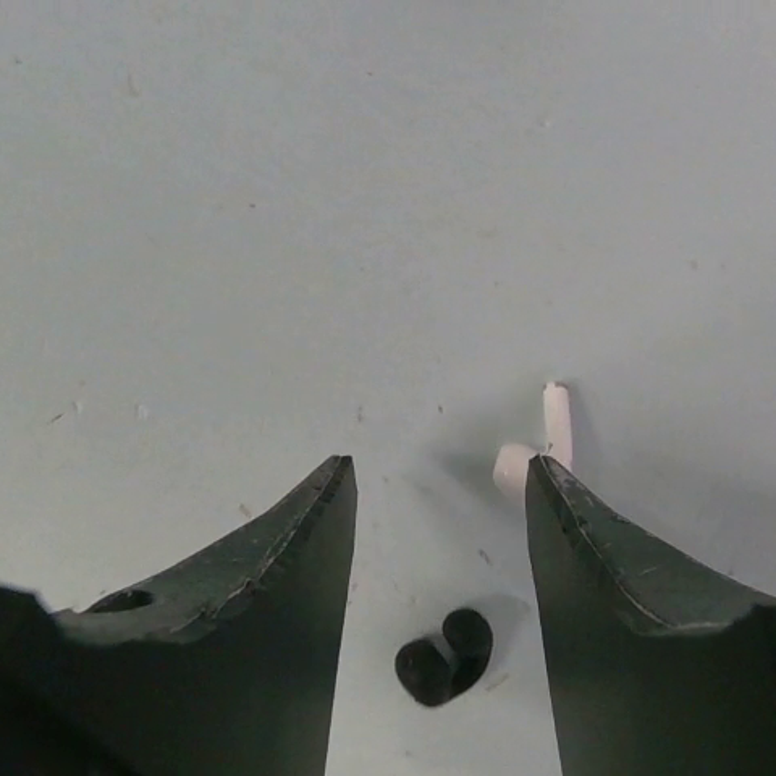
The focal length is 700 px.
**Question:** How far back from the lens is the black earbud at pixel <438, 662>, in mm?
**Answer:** Approx. 175 millimeters

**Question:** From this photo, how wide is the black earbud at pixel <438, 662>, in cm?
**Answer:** Approx. 1.6 centimeters

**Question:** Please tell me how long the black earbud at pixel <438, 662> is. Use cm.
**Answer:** Approx. 2.6 centimeters

